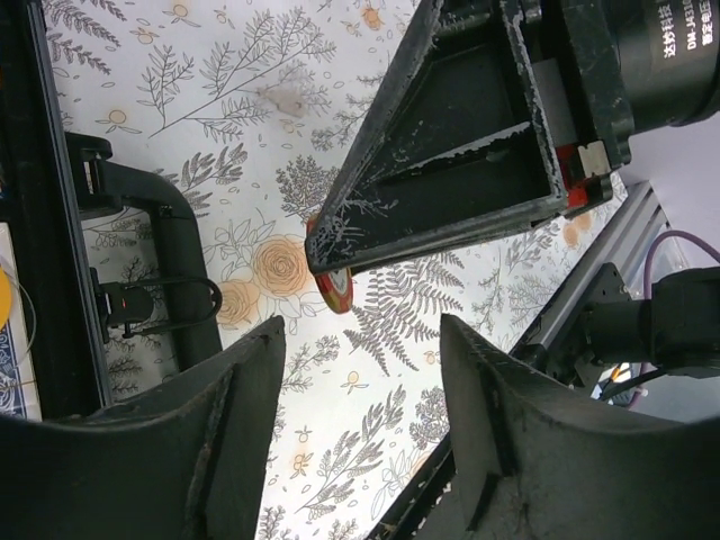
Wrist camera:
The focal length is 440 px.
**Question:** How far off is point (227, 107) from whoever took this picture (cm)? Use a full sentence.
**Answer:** From the viewpoint of this photo, point (227, 107) is 28.7 cm away.

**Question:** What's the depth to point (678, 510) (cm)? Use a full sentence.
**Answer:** Looking through the camera, point (678, 510) is about 4.1 cm away.

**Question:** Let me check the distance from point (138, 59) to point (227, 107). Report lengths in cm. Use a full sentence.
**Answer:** The distance of point (138, 59) from point (227, 107) is about 5.6 cm.

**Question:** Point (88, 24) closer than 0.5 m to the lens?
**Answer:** Yes

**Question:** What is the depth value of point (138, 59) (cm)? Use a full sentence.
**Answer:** Looking through the camera, point (138, 59) is about 25.9 cm away.

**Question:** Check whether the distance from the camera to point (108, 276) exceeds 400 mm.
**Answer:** No

